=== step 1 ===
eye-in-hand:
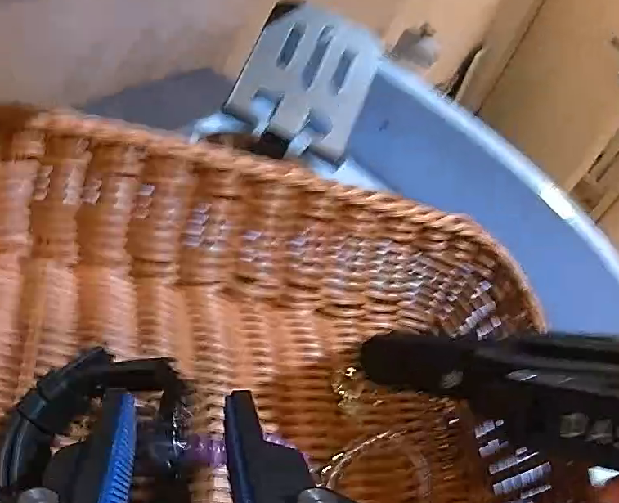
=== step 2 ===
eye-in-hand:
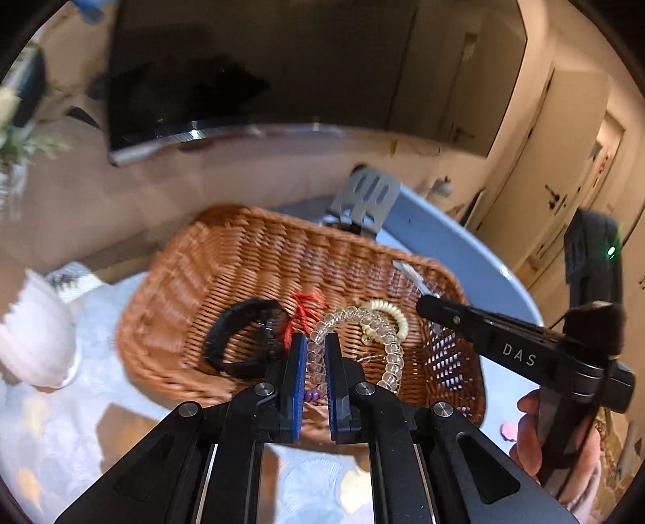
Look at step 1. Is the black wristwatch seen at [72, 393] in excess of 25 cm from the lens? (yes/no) No.
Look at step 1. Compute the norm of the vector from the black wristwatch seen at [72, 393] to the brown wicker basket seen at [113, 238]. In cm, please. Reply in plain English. Between the black wristwatch seen at [72, 393] and the brown wicker basket seen at [113, 238], the distance is 8.7 cm.
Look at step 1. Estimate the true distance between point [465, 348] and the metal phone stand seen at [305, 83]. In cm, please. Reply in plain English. Going straight from point [465, 348] to the metal phone stand seen at [305, 83] covers 17.5 cm.
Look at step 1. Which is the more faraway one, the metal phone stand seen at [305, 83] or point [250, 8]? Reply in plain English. Between the metal phone stand seen at [305, 83] and point [250, 8], the more distant from the lens is point [250, 8].
